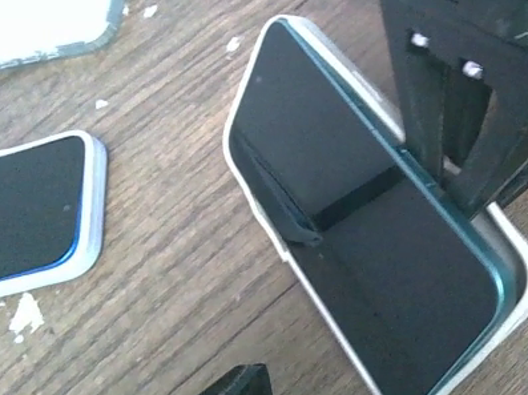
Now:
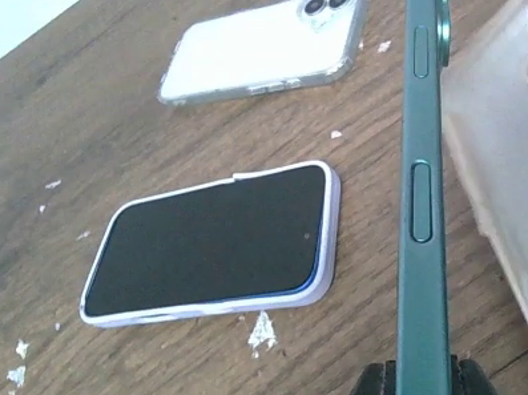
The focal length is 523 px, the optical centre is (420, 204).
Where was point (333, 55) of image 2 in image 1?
[97, 23]
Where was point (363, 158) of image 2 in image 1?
[131, 126]
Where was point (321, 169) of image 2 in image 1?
[80, 139]
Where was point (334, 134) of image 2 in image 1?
[99, 104]
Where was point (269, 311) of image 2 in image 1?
[33, 292]
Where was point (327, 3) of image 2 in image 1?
out of view
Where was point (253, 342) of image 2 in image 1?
[15, 327]
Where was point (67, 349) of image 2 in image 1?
out of view
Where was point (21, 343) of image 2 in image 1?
out of view
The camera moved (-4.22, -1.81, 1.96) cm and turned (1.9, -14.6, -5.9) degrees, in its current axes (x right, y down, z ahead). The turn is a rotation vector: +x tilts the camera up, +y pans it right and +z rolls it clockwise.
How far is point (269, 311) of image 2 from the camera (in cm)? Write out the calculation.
In image 1: (33, 292)
Lens distortion: too large to triangulate
Depth ≈ 25.1 cm
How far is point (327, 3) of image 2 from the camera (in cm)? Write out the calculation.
In image 1: out of view, so can't triangulate
Depth ≈ 33.2 cm
